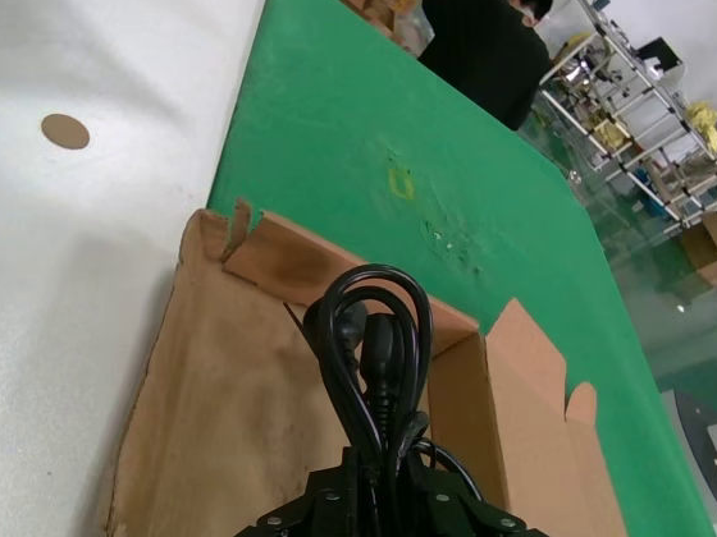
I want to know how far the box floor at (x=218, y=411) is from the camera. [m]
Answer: 0.252m
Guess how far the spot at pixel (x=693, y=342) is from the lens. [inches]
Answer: 140.7in
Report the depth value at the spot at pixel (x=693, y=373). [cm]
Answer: 323.8cm
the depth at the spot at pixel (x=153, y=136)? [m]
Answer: 0.336m
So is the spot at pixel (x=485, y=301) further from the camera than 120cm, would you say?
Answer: nope
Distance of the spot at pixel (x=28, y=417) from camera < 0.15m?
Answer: nope
